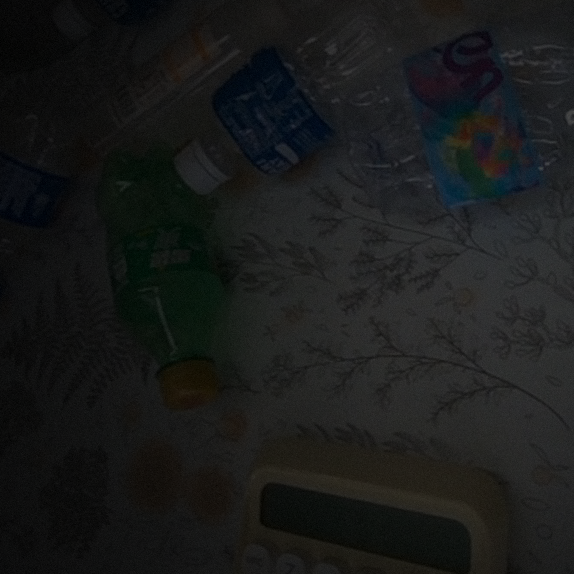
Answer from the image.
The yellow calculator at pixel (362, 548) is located 23.3 centimetres from the end effector's fingertips.
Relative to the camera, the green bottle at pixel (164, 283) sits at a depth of 35.9 centimetres.
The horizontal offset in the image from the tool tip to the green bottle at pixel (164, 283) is 7.5 centimetres left.
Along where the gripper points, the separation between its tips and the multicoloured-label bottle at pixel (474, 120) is 23.5 centimetres.
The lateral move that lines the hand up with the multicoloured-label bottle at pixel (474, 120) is 7.9 centimetres right.
